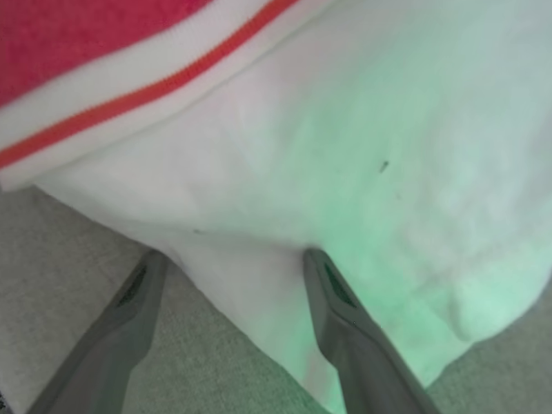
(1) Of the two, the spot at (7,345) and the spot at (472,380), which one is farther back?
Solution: Between the spot at (7,345) and the spot at (472,380), the object deeper in the scene is the spot at (472,380).
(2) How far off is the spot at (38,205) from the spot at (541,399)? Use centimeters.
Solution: distance from the spot at (541,399) to the spot at (38,205) is roughly 17.4 cm
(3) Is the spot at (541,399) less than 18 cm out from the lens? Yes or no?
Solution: yes
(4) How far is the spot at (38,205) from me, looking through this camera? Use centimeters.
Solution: The spot at (38,205) sits 9.0 cm from the camera.
